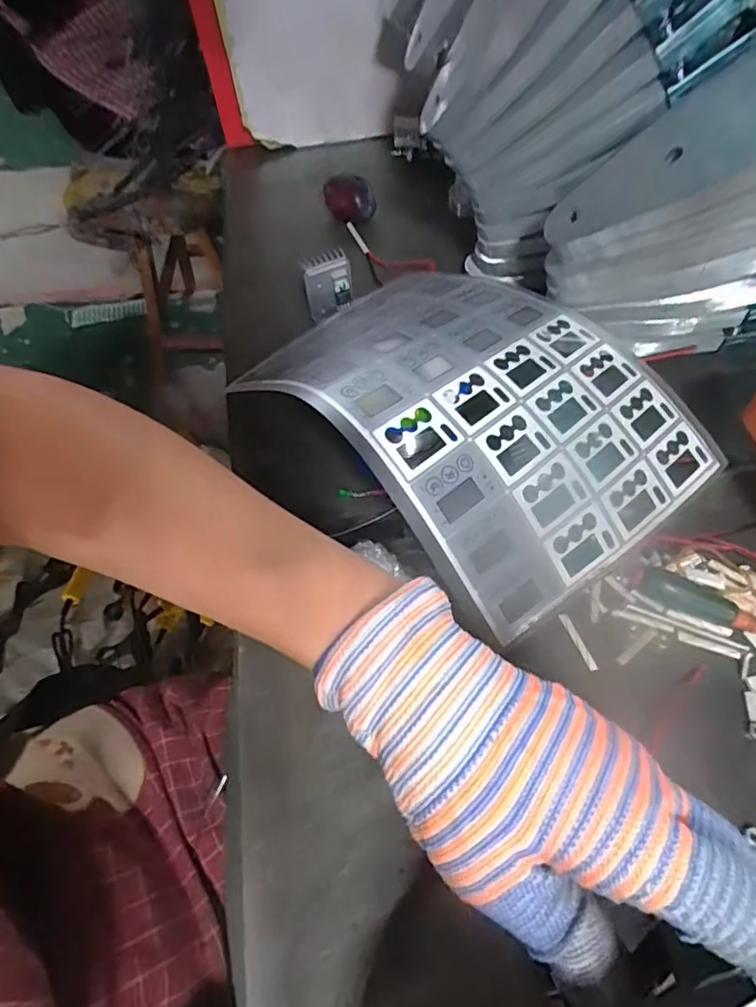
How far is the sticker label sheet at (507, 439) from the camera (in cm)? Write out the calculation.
Opposite edges: (344, 305), (613, 567)
True size ≈ 21.5 cm
Size in pixels = sqrt((613 - 344)^2 + (567 - 305)^2) = 376 px
Focal length ≈ 560 px
Distance = focal length * true size / size in pixels = 560 * 21.5 / 376 = 32.0 cm
